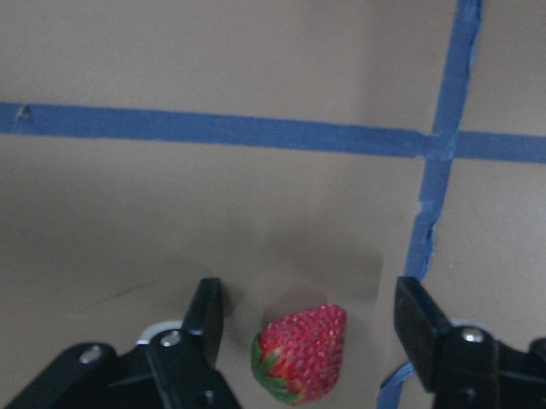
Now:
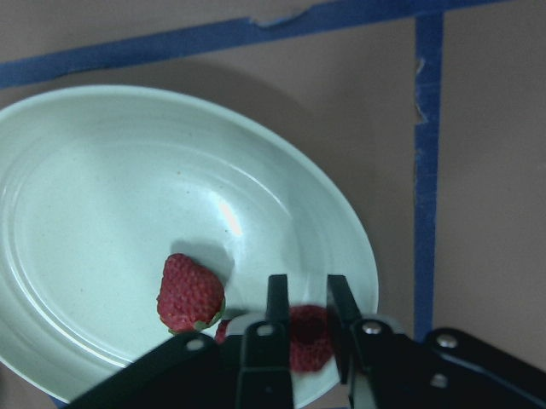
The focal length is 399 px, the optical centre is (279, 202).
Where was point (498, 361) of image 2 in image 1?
on the gripper
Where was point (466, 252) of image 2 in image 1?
out of view
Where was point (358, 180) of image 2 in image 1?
out of view
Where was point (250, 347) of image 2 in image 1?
on the gripper
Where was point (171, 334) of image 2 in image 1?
on the gripper
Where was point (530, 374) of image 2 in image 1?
on the gripper
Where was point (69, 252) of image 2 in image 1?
out of view
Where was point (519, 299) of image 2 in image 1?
out of view
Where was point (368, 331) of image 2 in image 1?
on the gripper
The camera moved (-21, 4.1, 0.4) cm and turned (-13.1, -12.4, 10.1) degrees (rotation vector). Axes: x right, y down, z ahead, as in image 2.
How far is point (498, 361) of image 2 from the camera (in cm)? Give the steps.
In image 1: it moves with the camera, so can't triangulate
Estimated depth ~ 10.2 cm
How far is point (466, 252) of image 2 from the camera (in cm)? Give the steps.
In image 1: out of view, so can't triangulate
Estimated depth ~ 19.4 cm
